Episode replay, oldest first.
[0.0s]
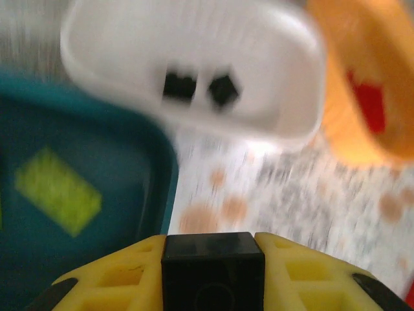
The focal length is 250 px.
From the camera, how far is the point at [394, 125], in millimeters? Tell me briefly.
It's about 362 mm away.
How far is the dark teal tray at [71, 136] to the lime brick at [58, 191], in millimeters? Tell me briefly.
57 mm or so.
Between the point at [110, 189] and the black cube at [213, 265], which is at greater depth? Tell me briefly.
Looks like the point at [110, 189].
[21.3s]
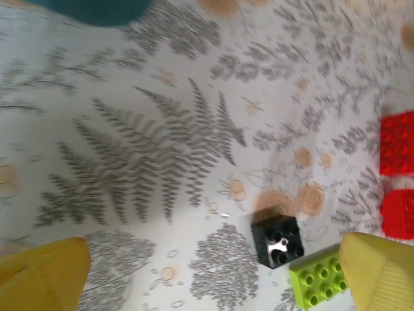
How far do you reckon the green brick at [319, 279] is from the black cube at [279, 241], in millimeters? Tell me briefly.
Just about 59 mm.
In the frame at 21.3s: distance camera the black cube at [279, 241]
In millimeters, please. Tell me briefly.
The depth is 185 mm.
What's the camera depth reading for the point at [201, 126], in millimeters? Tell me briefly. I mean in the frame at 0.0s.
Close to 212 mm.
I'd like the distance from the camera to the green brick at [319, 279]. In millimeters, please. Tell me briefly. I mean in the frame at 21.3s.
The green brick at [319, 279] sits about 205 mm away.
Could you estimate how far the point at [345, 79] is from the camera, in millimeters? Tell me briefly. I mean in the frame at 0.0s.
Roughly 269 mm from the viewpoint.
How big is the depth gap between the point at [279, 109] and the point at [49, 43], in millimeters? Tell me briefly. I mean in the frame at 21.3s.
The gap is 59 mm.
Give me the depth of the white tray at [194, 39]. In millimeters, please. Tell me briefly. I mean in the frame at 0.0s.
The depth is 303 mm.
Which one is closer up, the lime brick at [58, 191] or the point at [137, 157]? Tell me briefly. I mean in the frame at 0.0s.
Should be the lime brick at [58, 191].
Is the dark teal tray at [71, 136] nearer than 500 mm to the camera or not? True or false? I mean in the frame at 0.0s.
True
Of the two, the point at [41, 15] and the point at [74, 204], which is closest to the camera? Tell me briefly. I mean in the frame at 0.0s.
The point at [74, 204], it seems.
